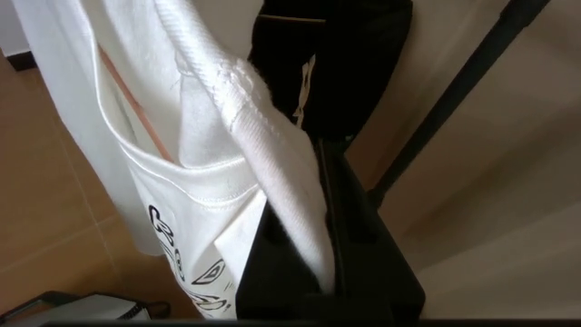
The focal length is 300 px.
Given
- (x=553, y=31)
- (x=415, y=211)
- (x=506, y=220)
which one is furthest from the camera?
(x=415, y=211)

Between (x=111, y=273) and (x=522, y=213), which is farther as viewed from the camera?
(x=111, y=273)

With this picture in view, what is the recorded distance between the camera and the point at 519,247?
1.969ft

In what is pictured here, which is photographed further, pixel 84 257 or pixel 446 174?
pixel 84 257

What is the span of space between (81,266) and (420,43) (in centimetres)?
123.4

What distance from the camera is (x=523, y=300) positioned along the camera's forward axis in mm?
646

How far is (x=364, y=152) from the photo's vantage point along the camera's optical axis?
0.935m

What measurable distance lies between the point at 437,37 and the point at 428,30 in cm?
2.4

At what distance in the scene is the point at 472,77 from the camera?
264 mm

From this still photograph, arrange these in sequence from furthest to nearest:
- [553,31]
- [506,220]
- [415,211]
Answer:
[415,211] > [506,220] > [553,31]

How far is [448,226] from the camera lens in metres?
0.743

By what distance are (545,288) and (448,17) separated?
575mm

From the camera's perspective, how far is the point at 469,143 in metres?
0.606

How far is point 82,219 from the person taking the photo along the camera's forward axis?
1.089m

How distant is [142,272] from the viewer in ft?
3.376

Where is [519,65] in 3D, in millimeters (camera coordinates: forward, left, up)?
(475, -379, 161)

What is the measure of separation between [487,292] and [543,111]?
0.480 meters

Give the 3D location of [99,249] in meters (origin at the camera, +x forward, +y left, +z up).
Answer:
(1.044, 0.678, -0.305)

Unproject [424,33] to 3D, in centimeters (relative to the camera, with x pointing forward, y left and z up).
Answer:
(59.8, -28.0, 27.0)

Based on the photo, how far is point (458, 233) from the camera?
28.50 inches

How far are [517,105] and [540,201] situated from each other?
0.179m

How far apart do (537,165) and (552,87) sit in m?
0.136

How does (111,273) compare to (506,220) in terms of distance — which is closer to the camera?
(506,220)
